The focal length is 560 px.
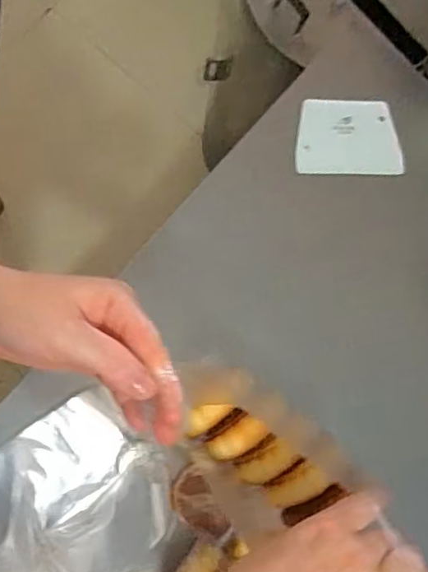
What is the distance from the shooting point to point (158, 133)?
1.792m

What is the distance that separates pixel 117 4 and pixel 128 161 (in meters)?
0.428

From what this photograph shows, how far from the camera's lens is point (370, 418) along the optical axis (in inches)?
32.60

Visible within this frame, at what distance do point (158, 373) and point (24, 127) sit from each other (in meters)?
1.654

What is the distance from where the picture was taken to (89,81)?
173.7 cm

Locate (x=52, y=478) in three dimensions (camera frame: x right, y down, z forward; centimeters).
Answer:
(-16.6, 19.8, 53.7)

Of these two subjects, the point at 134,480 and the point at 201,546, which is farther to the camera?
the point at 134,480

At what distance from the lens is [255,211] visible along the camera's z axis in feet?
2.359

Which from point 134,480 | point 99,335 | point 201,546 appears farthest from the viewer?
point 134,480

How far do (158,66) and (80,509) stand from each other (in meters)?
1.485

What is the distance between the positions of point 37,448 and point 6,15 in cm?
149.9

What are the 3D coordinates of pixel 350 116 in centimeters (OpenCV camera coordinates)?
(15.8, -19.6, 73.8)

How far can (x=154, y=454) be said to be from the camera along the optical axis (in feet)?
1.871

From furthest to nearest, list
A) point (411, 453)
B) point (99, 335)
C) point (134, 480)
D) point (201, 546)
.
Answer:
point (411, 453)
point (134, 480)
point (201, 546)
point (99, 335)

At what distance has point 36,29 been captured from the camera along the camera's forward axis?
1677 mm

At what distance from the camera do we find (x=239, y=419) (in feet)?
1.447

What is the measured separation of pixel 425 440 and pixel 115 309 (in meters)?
0.643

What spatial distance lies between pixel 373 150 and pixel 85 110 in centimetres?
124.3

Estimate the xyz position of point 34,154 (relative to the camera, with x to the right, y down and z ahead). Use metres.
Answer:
(-0.578, -0.407, 1.793)

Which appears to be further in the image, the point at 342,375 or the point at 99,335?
the point at 342,375

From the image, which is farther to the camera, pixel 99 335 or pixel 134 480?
pixel 134 480

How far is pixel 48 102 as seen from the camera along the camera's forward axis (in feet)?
5.702

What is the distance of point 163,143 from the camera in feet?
5.908
